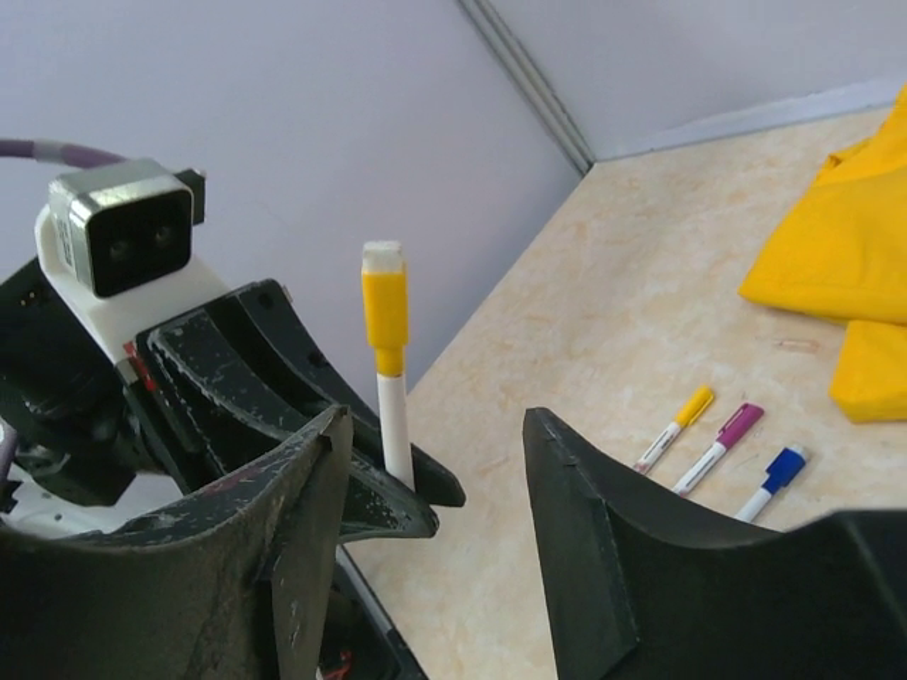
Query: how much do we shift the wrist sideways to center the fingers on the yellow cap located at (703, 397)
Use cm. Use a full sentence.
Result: The lateral offset of the yellow cap located at (703, 397) from the gripper fingertips is 21 cm right.
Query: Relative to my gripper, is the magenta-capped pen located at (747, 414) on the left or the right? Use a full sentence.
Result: In this image, the magenta-capped pen located at (747, 414) sits on the gripper's right.
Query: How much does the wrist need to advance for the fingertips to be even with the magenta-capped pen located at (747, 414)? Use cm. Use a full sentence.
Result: The fingertips would draw even with the magenta-capped pen located at (747, 414) after a forward move of 15 cm.
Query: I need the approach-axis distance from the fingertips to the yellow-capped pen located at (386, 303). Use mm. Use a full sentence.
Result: Only counting the approach direction, the yellow-capped pen located at (386, 303) is forward of the fingertip plane by 33 mm.
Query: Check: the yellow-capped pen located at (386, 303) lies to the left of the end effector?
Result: Yes.
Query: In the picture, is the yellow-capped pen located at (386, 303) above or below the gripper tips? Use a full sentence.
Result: In the picture, the yellow-capped pen located at (386, 303) is above the gripper tips.
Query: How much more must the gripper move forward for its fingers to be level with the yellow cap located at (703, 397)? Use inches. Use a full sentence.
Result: The remaining forward travel before the fingers are even with the yellow cap located at (703, 397) is 7 in.
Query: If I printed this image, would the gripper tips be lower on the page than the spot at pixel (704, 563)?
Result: No.
